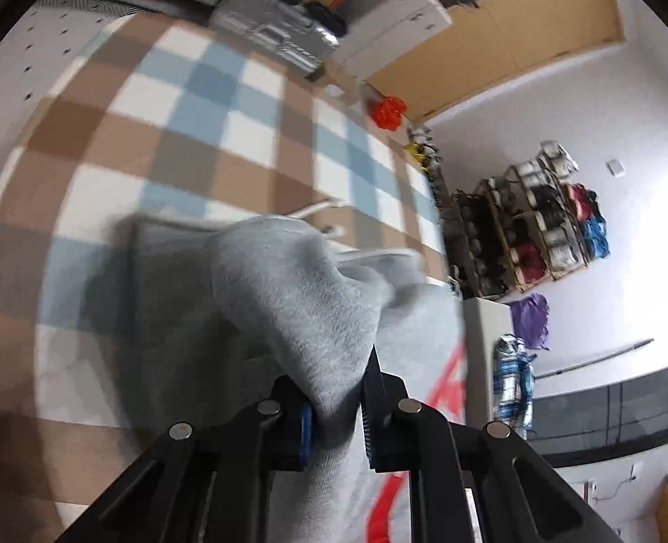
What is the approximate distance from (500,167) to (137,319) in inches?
77.67

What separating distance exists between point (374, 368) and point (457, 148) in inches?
84.06

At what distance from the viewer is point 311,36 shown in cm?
69.0

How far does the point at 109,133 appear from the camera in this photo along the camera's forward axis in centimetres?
16.8

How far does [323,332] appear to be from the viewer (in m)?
0.094

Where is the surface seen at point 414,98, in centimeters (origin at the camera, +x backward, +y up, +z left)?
(-162.8, 115.3, -53.2)

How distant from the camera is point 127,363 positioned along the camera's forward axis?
5.82 inches

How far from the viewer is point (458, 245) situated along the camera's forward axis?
1506 mm

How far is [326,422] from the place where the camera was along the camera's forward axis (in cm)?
8.2

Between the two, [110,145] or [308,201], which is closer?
[110,145]

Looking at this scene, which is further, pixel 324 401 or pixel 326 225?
pixel 326 225

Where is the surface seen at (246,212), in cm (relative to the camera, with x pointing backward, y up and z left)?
(-25.4, 5.4, 8.0)

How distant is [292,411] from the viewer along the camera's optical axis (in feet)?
0.249

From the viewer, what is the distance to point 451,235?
1567mm

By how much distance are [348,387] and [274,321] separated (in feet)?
0.105

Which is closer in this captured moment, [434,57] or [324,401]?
[324,401]

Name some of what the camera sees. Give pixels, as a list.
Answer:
- checked cloth (197, 114)

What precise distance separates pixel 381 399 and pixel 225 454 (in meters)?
0.047
